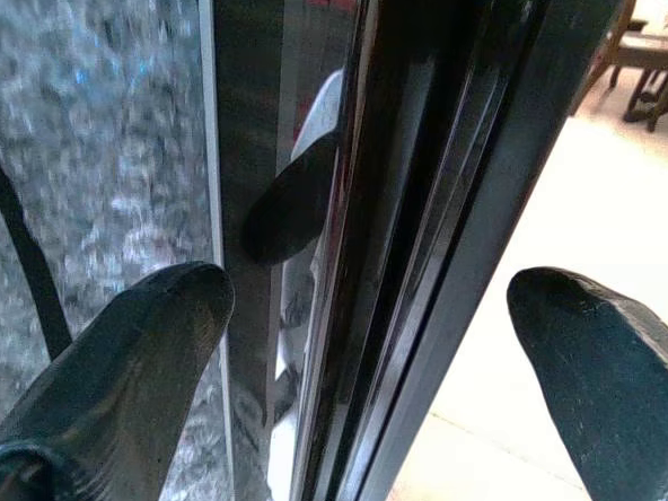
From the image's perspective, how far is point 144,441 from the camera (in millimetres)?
65

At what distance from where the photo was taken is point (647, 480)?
0.207ft

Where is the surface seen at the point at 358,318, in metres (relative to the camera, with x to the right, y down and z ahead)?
(0.007, 0.019, 0.128)

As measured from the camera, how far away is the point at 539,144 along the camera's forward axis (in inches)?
3.42

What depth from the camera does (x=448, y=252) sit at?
0.345ft

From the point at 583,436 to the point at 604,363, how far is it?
15mm

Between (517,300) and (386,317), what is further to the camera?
(386,317)

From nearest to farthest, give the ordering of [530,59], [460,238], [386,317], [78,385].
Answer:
[78,385] < [530,59] < [460,238] < [386,317]

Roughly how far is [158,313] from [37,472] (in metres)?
0.025

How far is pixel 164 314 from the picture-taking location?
0.071 metres

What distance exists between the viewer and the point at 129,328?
0.066 metres

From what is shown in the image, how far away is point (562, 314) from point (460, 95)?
0.146ft

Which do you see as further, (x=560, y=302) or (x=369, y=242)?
(x=369, y=242)

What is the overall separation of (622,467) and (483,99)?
0.065 m

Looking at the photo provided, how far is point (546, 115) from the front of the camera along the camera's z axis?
84 millimetres

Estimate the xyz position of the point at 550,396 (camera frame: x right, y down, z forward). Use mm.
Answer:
(41, 28, 87)

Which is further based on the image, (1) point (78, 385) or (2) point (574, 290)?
(2) point (574, 290)

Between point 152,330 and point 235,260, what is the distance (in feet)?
0.160

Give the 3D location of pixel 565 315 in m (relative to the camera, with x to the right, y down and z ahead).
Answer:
(0.041, 0.011, 0.081)

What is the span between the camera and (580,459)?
78 millimetres

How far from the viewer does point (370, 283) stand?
0.391ft

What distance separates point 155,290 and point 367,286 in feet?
0.193

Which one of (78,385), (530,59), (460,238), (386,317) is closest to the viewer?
(78,385)
